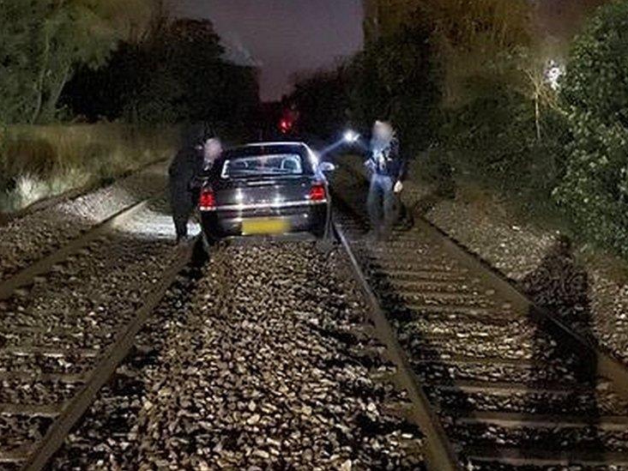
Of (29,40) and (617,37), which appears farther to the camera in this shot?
(29,40)

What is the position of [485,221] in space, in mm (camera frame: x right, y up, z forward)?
(3164, 254, 17150)

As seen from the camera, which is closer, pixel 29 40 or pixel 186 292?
pixel 186 292

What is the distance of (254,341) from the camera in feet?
26.5

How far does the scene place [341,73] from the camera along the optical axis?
59.1 meters

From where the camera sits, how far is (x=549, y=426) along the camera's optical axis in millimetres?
6321

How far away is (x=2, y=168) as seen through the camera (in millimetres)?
22715

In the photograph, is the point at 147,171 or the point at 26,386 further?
the point at 147,171

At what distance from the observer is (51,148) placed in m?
28.6

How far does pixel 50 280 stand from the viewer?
35.6ft

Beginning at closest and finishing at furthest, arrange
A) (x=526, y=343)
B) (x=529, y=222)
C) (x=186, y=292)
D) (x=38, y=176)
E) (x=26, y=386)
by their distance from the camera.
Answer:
(x=26, y=386), (x=526, y=343), (x=186, y=292), (x=529, y=222), (x=38, y=176)

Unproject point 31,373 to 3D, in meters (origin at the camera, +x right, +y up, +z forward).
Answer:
(-2.16, -1.06, 7.02)

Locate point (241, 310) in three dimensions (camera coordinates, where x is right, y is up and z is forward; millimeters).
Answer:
(-734, -764, 9330)

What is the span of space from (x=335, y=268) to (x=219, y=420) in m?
5.91

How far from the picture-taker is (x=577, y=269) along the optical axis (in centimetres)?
1231

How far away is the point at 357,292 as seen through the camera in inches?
403

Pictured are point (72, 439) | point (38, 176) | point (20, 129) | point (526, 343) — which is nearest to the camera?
point (72, 439)

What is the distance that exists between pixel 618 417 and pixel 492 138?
13277 mm

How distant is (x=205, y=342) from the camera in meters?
8.01

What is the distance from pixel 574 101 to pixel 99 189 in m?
12.6

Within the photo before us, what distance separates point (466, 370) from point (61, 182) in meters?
16.7

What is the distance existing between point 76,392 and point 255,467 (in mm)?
1703

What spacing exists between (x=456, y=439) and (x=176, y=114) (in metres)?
48.8
